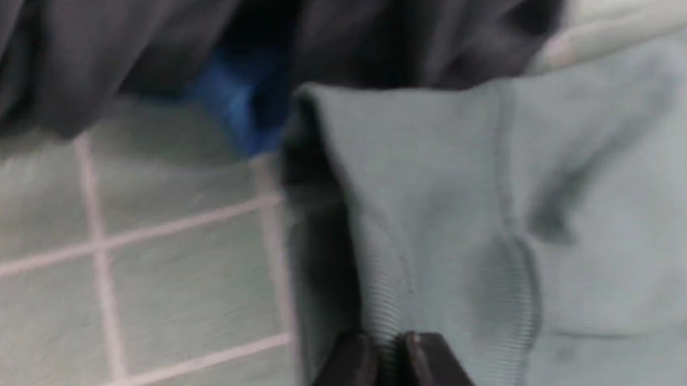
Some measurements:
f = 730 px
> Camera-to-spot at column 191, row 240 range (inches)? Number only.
8.7
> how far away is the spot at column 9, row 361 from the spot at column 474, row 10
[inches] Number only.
6.4
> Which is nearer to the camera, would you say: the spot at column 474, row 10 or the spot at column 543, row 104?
spot at column 474, row 10
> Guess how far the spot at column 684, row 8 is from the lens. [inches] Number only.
9.4
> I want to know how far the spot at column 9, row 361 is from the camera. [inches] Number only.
8.4
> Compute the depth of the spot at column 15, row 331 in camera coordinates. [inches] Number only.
8.5
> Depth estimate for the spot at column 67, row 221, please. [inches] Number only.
8.7
